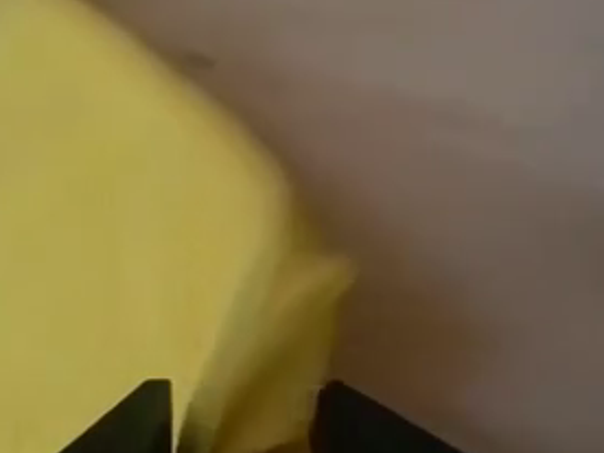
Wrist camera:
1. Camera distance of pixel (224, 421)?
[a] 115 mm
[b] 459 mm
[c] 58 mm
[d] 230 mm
[a]
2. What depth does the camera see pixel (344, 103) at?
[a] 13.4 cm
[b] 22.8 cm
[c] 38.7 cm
[a]
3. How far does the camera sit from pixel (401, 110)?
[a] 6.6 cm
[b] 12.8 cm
[b]
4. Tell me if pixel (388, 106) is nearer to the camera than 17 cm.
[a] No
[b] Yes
[b]
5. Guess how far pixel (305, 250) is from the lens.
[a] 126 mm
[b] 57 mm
[a]
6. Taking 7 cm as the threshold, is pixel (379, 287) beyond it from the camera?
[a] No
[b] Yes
[b]
